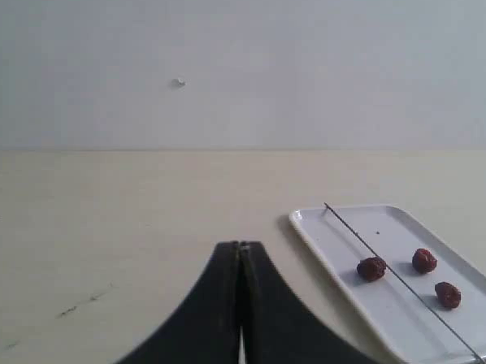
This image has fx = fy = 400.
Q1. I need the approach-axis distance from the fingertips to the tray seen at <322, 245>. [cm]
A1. 33.9

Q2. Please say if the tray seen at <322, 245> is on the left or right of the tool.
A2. right

